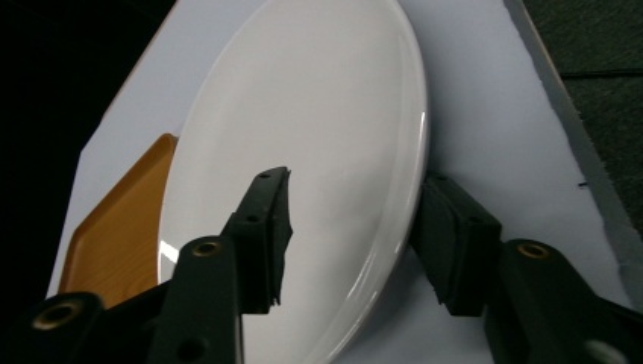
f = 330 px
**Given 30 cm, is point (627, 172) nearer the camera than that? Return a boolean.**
False

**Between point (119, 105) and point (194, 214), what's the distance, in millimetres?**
Around 429 mm.

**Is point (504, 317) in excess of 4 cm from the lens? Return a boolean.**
True

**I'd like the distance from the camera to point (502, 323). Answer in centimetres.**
Around 6.5 cm.

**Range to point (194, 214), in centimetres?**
Around 21.6 cm.

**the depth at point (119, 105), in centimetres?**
Around 53.5 cm.

